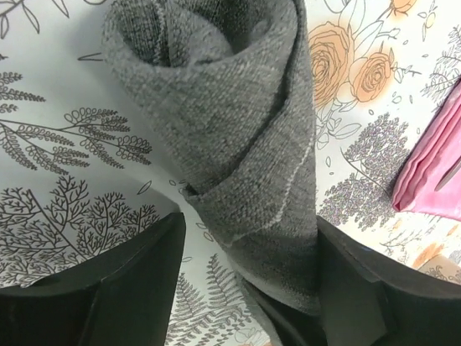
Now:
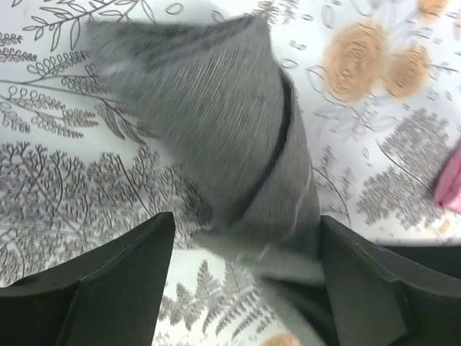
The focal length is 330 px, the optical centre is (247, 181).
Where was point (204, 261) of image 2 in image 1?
hidden
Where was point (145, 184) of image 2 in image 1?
[71, 220]
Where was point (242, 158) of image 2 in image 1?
moved
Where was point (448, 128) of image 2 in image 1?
[408, 130]
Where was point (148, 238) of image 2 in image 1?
on the gripper
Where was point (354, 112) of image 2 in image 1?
[318, 120]
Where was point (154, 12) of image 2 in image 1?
out of view
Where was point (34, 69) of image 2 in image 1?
out of view
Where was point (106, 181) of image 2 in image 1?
[15, 223]
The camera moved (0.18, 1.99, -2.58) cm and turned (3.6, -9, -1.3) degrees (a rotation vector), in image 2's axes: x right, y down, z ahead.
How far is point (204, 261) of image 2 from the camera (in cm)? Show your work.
In image 1: hidden, so can't triangulate
Depth: about 19.7 cm
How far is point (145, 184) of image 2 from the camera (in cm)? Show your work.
In image 1: (71, 220)
Lens distortion: small
Corrected for the turn = (71, 220) rotated by (-3.6, 9, 1.3) degrees = (131, 235)
Disparity in y = 235 - 184 = 51 px
Pixels from centre = 235 - 181 = 54 px
Depth = (focal length * move down - pixels from centre * move ahead) / disparity = (330 * 1.99 - 54 * (-2.58)) / 51 = (656.7 - (-139.32)) / 51 = 796.02 / 51 = 15.6 cm
